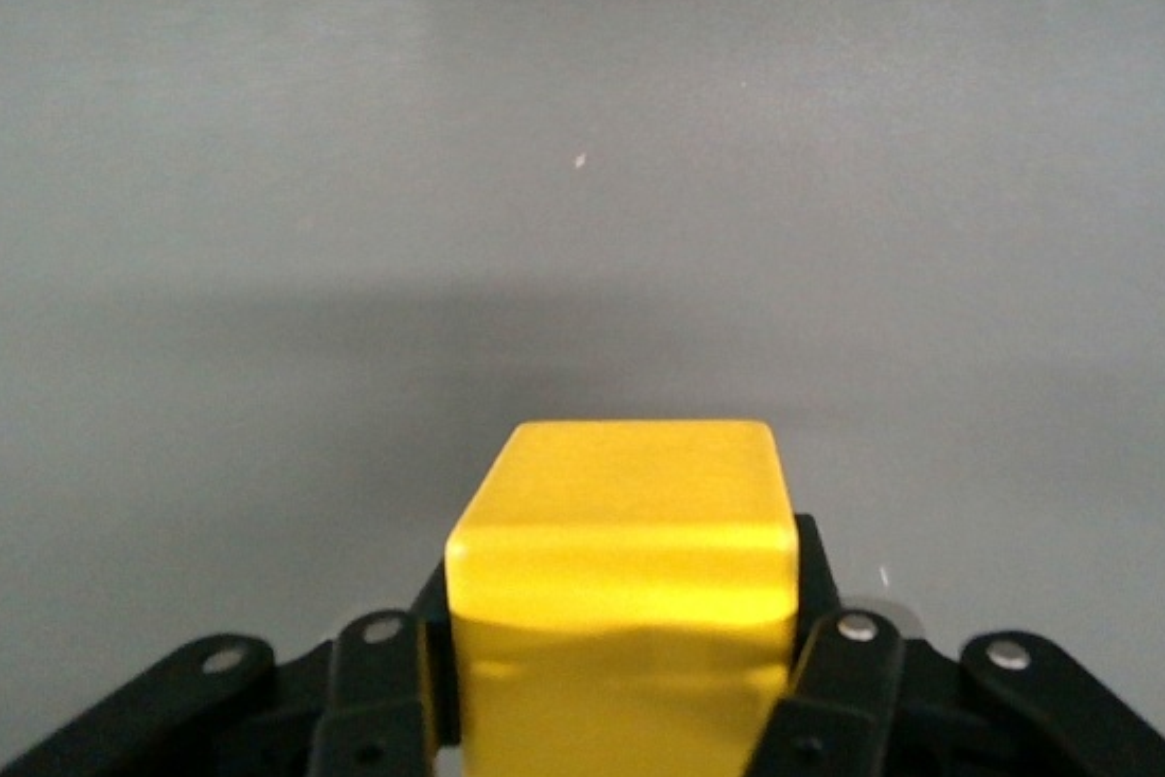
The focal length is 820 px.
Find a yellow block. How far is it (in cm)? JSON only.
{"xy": [621, 555], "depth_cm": 10.8}
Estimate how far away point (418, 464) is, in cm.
36.8
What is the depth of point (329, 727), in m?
0.09
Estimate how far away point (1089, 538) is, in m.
0.37
